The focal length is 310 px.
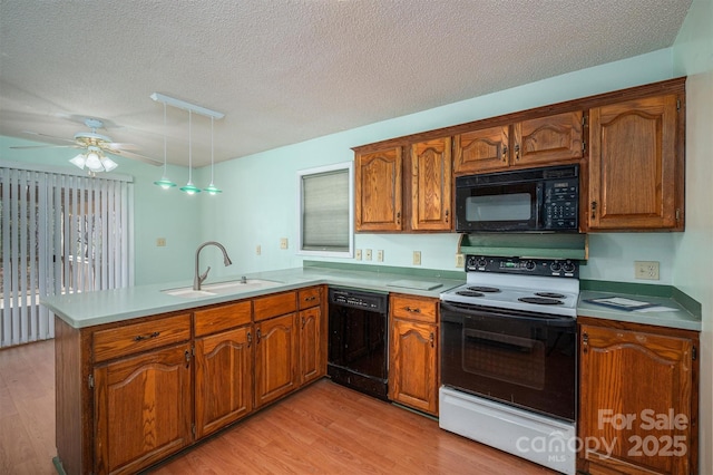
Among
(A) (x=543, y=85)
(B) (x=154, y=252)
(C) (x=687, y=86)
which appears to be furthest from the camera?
(B) (x=154, y=252)

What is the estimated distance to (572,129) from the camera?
6.14ft

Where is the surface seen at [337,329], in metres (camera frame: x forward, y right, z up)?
(2.68, -0.17, -0.79)

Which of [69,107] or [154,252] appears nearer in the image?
[69,107]

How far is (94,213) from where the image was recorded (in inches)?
164

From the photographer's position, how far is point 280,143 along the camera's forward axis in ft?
12.6

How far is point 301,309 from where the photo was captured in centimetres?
256

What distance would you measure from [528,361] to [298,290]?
5.48ft

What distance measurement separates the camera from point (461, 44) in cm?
183

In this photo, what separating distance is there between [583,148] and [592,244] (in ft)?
2.17

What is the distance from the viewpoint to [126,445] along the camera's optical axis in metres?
1.57

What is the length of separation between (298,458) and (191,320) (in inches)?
40.6

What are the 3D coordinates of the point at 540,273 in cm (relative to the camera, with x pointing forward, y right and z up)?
(212, 126, -25)

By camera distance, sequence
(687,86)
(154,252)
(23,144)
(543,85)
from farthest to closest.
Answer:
(154,252), (23,144), (543,85), (687,86)

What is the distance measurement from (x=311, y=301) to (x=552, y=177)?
1.98m

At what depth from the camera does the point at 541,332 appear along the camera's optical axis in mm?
1724

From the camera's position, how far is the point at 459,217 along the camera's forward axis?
2.26 metres

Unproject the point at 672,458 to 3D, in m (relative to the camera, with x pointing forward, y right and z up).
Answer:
(1.47, 1.50, -1.05)

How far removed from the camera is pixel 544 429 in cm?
173

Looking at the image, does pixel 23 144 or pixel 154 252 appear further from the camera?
pixel 154 252

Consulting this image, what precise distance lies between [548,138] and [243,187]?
151 inches

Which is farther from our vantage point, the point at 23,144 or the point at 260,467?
the point at 23,144

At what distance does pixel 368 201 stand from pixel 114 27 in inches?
77.7
